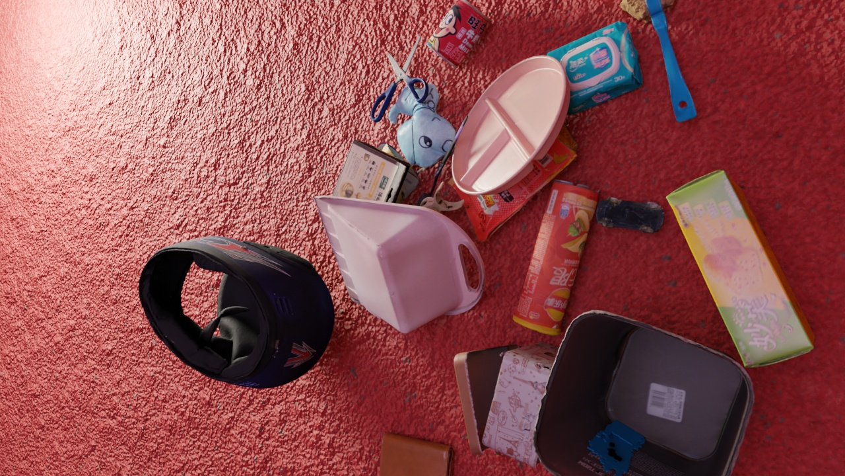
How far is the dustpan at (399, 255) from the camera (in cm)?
98.6
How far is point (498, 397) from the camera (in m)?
0.766
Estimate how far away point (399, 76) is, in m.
1.048
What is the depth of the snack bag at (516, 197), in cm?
93.2
